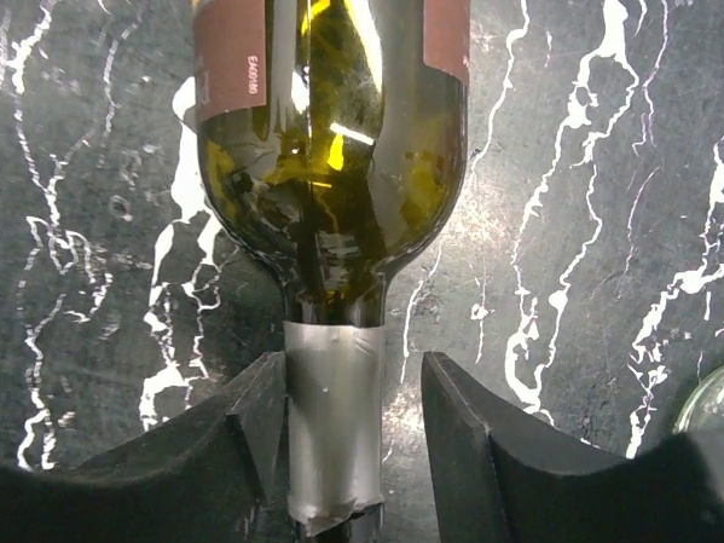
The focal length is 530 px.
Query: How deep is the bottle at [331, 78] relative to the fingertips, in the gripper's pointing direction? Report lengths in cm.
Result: 3
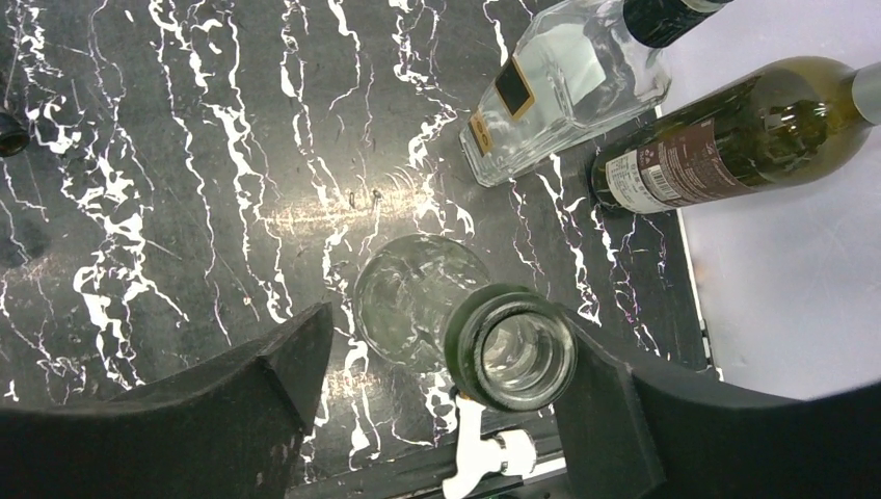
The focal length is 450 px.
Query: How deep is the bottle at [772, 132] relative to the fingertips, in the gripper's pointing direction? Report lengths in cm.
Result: 13
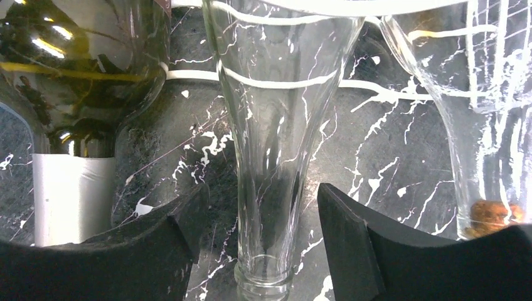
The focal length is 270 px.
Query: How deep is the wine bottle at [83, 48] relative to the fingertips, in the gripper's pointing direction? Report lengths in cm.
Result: 1
